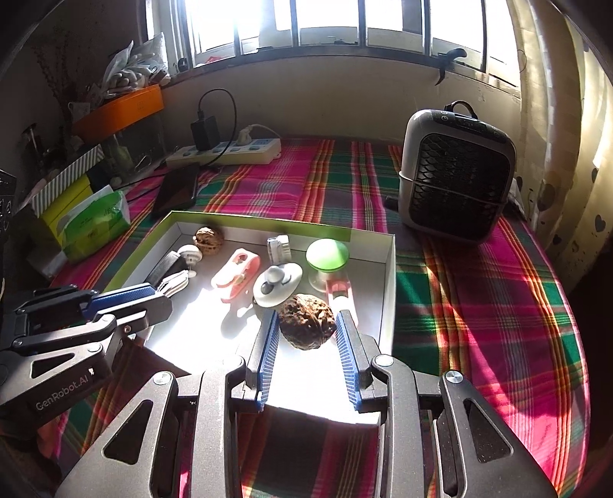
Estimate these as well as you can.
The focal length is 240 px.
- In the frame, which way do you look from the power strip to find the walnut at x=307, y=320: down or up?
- Down
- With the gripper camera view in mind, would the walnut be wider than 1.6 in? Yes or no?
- No
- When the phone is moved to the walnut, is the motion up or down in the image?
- Down
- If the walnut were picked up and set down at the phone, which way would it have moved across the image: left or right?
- Left
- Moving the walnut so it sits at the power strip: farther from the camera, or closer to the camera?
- Farther
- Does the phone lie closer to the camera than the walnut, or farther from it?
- Farther
